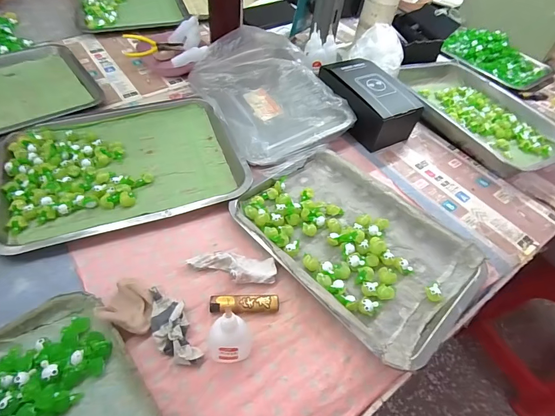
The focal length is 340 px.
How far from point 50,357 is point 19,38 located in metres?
0.74

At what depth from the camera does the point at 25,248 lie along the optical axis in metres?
0.41

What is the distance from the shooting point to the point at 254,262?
44.1cm

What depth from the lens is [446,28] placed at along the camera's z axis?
30.88 inches

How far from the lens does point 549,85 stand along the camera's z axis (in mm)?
879

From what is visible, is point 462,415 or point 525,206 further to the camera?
point 462,415

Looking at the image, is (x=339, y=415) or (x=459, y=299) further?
(x=459, y=299)

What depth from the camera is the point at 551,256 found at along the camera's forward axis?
0.81 meters

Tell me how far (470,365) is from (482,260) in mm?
859

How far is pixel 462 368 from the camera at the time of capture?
3.543 ft

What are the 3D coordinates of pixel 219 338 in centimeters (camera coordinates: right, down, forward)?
(-5.7, 12.7, 33.1)

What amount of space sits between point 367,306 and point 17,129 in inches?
23.87

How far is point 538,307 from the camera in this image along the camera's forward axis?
3.935 ft

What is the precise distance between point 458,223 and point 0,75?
0.88 m

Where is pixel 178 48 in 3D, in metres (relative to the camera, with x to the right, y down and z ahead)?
(-0.217, -0.350, 0.728)

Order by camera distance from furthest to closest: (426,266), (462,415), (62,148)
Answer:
(462,415), (62,148), (426,266)

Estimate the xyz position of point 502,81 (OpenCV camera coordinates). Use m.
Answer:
(0.550, -0.309, 0.834)

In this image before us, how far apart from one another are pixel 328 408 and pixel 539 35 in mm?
1083

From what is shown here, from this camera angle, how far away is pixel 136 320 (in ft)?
1.21

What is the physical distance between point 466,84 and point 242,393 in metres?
0.82

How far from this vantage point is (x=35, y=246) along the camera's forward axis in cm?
41.0

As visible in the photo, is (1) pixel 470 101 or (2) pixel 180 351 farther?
(1) pixel 470 101

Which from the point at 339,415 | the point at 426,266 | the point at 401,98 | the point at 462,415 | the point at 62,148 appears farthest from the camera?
the point at 462,415
